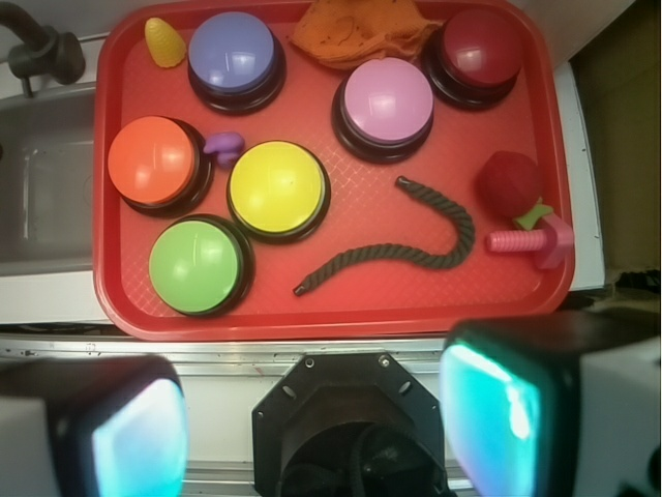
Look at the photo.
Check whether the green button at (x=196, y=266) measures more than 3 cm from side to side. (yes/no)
Yes.
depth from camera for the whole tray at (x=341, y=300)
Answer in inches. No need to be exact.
Approximately 12 in.
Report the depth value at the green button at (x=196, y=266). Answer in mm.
Approximately 260 mm.
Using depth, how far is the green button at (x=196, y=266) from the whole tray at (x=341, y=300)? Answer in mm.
Approximately 126 mm.
